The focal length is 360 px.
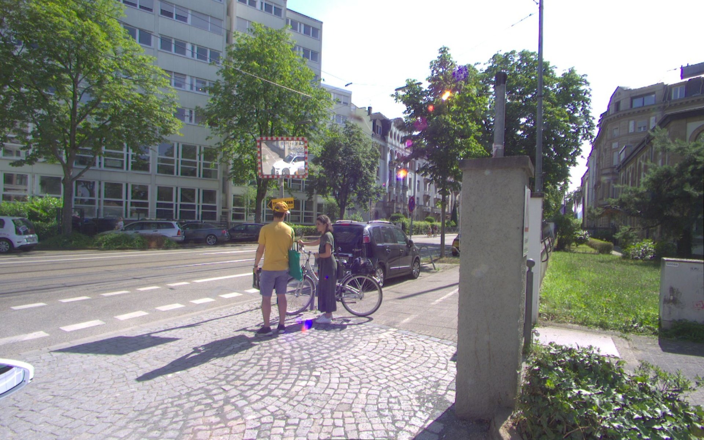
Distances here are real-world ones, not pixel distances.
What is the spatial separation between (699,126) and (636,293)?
18865 millimetres

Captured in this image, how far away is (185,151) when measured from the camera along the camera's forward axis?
1407 inches

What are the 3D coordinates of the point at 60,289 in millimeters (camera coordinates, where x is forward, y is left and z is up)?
(7542, 6118, -1261)

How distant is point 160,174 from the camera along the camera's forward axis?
3059cm

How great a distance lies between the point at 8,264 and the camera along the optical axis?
1074 cm

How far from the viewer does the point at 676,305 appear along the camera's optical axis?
4.95 meters

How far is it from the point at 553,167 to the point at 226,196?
30.4 metres

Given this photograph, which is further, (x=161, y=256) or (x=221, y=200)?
(x=221, y=200)

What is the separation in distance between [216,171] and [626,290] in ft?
106

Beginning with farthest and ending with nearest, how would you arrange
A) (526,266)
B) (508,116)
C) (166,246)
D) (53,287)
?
(166,246) > (53,287) > (508,116) > (526,266)

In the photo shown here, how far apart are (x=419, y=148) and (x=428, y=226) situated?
50.3 metres

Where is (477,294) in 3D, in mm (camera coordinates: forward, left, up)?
(8101, -2809, -1476)

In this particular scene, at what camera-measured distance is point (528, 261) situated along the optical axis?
2.69 m

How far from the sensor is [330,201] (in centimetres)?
4703

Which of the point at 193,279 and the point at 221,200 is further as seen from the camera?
the point at 221,200

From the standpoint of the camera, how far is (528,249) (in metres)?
2.69

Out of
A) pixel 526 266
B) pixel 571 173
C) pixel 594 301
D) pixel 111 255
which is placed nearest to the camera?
pixel 526 266

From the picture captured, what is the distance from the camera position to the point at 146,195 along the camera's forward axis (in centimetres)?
3546

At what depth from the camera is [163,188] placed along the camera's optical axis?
3474cm

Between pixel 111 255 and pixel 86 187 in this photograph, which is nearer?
pixel 111 255

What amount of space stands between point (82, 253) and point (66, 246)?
279cm

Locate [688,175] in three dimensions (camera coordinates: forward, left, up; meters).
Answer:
(15.00, -14.01, 2.07)

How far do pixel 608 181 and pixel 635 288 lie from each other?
164 feet
